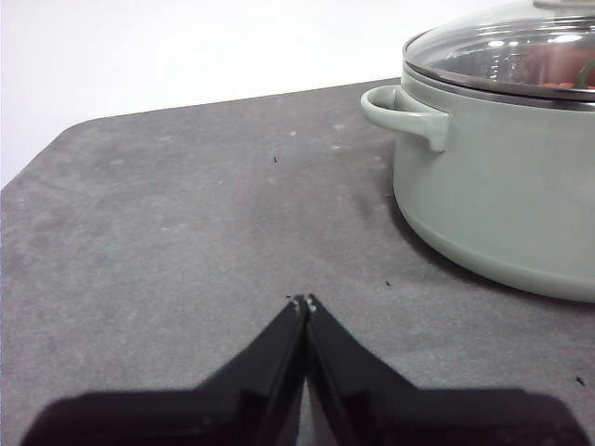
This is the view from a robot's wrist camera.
Which one's further back, the pot at (x=502, y=177) or the lid at (x=522, y=52)? Return JSON.

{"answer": "lid"}

Tell me the distance from the camera to the point at (x=282, y=133). I need it in m. Roughly is fine. Return JSON.

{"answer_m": 0.59}

Depth of the point at (x=246, y=190) from the viewer (m)? Roughly is fine. Return JSON.

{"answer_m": 0.46}

What's the spatial distance between the lid at (x=522, y=52) and the pot at (x=502, y=177) (m)? Roughly is fine. Return JSON.

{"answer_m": 0.19}

What's the camera depth reading for the point at (x=62, y=302) (m)? Roughly is fine. Return JSON.

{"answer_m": 0.33}

What depth does the camera see the point at (x=25, y=70) at (m)? Roughly is fine. Return JSON.

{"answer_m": 0.68}

what is distance between the point at (x=282, y=133) and the point at (x=106, y=282)
I need it in m. Roughly is fine. Return JSON.

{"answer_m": 0.33}

